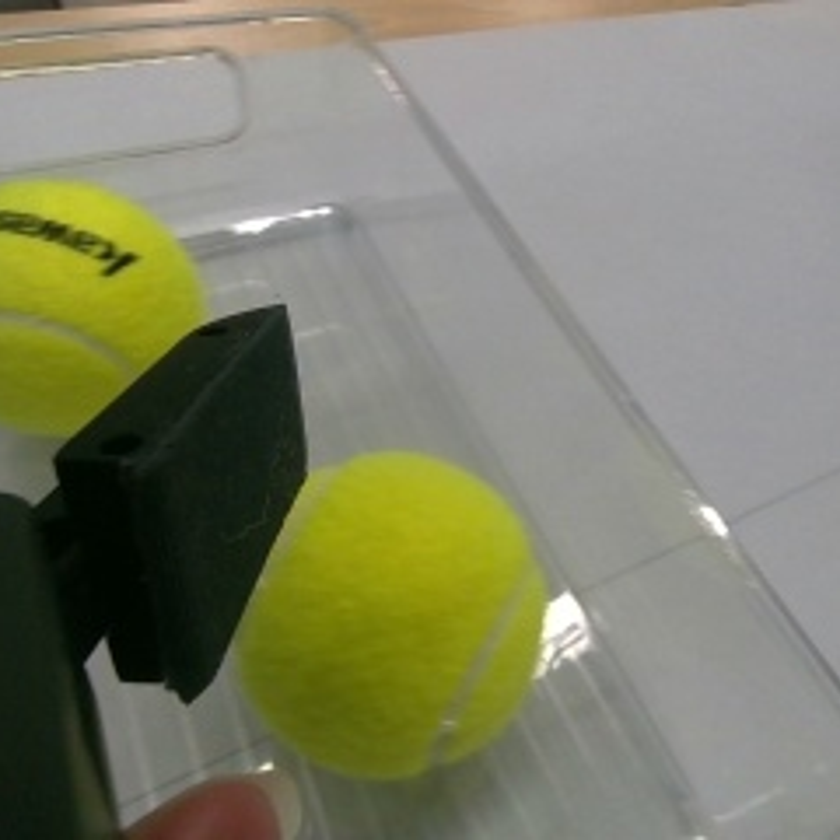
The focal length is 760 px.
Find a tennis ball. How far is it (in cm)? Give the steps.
Pixel: (390, 635)
Opposite edges: (334, 767), (465, 473)
Apparent size = sqrt((465 - 334)^2 + (767 - 473)^2) = 322 px
Real size ≈ 6.2 cm
Distance = focal length * real size / apparent size = 760 * 6.2 / 322 = 14.6 cm
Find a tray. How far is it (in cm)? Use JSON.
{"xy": [691, 733], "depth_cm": 18.8}
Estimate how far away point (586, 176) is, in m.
0.331
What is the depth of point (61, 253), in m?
0.171
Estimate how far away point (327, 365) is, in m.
0.238
